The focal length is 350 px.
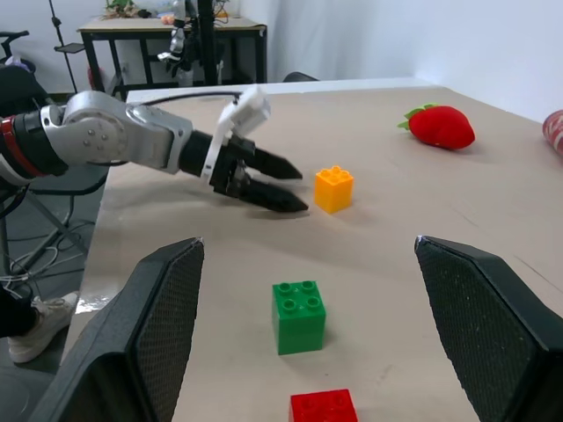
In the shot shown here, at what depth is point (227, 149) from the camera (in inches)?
14.08

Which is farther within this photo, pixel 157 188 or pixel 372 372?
pixel 157 188

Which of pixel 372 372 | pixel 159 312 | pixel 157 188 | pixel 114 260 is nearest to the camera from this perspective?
pixel 159 312

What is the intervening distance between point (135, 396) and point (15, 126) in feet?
1.156

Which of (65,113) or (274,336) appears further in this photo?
(65,113)

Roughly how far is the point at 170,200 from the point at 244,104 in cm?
13.8

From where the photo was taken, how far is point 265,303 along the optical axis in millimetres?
275

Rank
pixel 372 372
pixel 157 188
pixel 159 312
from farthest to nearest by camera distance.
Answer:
pixel 157 188 > pixel 372 372 > pixel 159 312

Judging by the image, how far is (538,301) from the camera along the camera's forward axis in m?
0.066

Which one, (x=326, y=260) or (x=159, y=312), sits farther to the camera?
(x=326, y=260)

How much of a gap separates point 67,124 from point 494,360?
1.174ft

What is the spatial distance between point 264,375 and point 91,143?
0.853 feet

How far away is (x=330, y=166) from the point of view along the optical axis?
486 millimetres

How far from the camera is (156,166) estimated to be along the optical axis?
372 mm

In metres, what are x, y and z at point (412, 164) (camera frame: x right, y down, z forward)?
(0.190, -0.065, 0.500)

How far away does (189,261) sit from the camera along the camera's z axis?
87 millimetres

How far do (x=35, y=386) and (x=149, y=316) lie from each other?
16.53 inches

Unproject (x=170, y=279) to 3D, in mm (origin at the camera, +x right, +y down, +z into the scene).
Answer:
(-23, 15, 74)

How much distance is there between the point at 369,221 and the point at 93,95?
0.994 feet

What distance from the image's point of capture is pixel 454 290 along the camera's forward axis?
8.2cm

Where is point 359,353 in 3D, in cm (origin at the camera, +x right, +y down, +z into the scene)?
(5.5, 9.9, 24.0)

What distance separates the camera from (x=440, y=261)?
0.089 metres

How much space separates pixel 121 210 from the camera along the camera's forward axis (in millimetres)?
377
